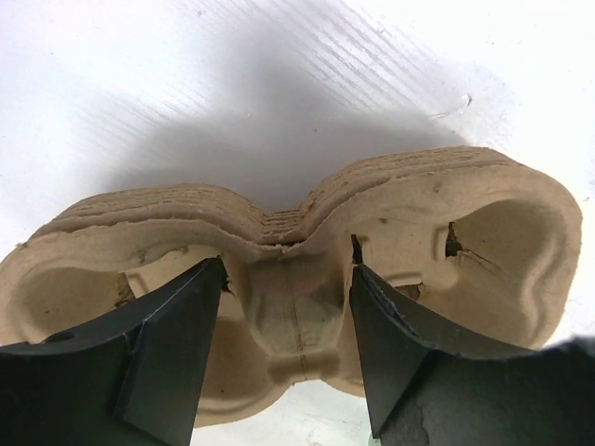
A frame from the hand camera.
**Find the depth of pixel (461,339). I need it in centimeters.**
7.3

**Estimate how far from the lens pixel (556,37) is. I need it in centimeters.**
16.3

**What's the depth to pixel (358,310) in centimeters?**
13.0

